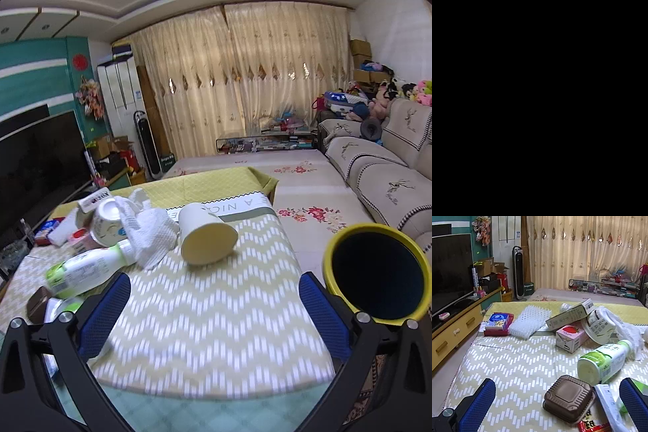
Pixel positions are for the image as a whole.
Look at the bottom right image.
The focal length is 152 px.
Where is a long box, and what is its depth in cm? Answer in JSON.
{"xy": [569, 313], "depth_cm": 37.0}
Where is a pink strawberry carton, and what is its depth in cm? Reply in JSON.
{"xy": [571, 335], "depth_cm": 34.3}
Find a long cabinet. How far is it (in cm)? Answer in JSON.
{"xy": [440, 346], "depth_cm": 116.9}
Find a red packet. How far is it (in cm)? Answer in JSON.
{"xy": [592, 428], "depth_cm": 20.2}
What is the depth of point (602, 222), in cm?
209.9
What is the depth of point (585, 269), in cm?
276.6
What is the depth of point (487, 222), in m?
1.73
